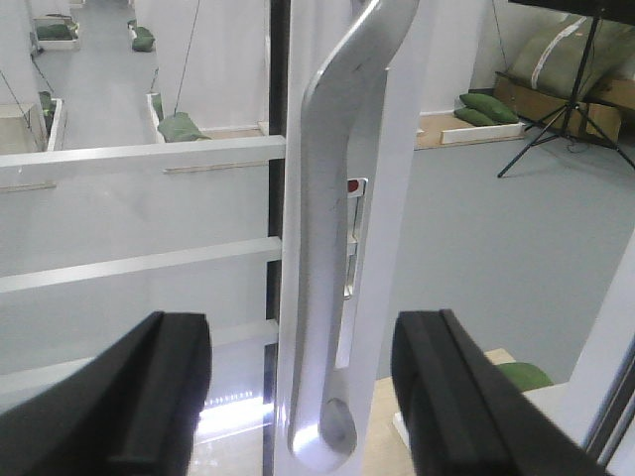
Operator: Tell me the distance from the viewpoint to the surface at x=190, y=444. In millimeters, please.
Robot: 96 millimeters
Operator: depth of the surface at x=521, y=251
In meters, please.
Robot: 1.609 meters
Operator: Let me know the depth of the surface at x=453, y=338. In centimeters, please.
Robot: 9.9 centimeters
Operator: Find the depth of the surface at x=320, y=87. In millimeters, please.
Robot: 233 millimeters
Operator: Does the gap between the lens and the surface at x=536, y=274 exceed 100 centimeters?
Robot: yep
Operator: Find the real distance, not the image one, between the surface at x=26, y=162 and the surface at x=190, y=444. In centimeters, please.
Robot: 21.9 centimeters
